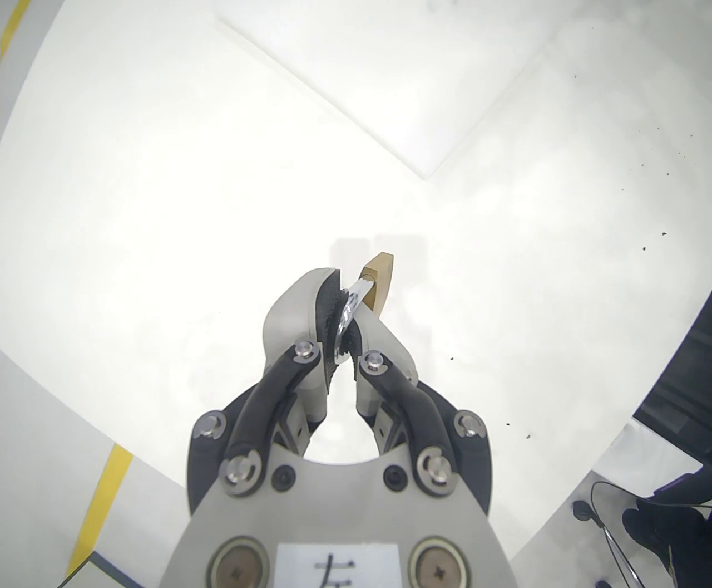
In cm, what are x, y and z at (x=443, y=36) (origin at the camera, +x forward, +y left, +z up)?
(17.0, -6.6, 17.6)

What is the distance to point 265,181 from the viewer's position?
191 millimetres

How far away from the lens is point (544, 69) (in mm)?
170

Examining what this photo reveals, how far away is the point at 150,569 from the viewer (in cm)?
118.8

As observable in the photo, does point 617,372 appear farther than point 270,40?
Yes

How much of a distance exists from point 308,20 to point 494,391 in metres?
0.305

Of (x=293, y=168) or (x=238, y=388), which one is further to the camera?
(x=238, y=388)

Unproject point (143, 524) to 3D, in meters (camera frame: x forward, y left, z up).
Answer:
(1.127, 0.945, -1.064)

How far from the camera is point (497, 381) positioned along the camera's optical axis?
0.670ft

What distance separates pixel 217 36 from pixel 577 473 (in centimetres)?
45.3

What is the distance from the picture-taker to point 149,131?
0.626 feet

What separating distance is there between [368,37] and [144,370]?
307mm

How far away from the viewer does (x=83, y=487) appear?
112.8cm

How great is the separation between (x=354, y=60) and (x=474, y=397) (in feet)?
0.862

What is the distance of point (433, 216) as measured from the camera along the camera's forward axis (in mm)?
189

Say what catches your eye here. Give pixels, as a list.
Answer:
- lock (380, 277)

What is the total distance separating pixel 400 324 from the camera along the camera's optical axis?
0.201 meters
